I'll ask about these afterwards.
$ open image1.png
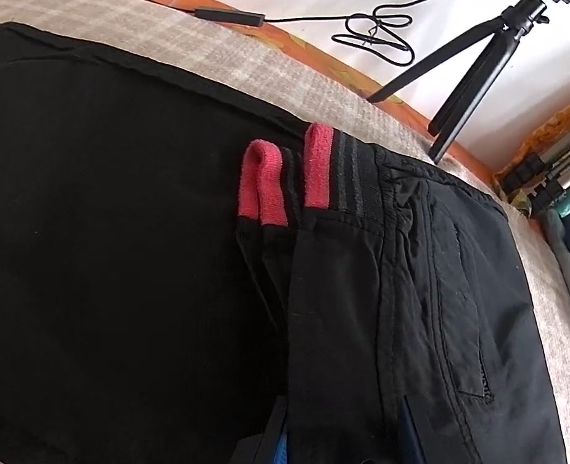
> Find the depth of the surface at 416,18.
Approximately 364 mm
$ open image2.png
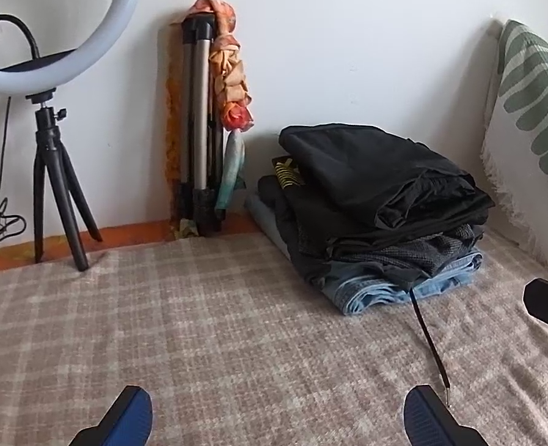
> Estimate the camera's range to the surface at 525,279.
Approximately 470 mm
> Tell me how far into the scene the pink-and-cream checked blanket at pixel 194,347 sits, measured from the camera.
Approximately 320 mm
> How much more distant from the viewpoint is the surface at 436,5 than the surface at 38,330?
Approximately 225 mm
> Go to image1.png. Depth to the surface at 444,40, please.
Approximately 373 mm
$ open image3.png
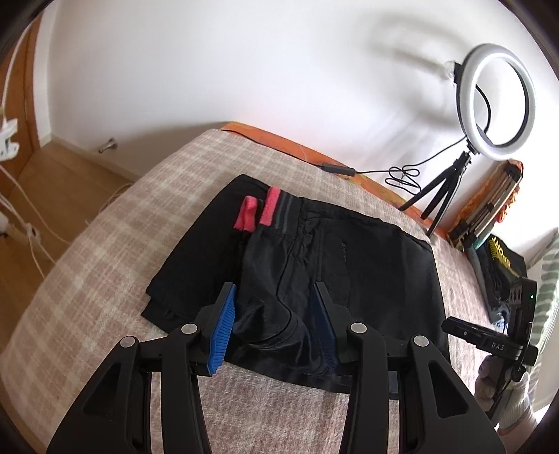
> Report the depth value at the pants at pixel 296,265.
Approximately 206 mm
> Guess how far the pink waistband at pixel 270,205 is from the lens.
Approximately 234 mm
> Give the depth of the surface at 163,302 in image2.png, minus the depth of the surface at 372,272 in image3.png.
132 mm
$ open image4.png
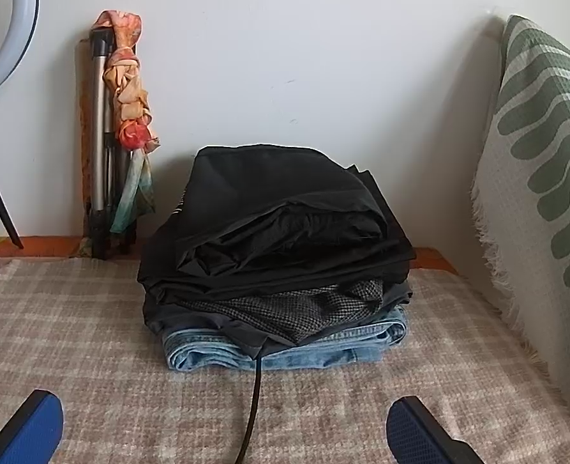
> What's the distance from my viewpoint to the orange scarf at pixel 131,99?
Approximately 422 mm
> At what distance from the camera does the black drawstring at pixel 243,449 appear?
Approximately 256 mm
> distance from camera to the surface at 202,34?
Approximately 467 mm
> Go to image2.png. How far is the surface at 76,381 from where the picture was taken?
Approximately 267 mm
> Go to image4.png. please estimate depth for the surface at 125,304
Approximately 404 mm
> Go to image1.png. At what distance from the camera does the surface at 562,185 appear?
Approximately 367 mm
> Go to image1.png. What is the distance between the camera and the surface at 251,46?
Approximately 319 mm
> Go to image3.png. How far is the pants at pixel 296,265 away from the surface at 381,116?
Approximately 382 mm
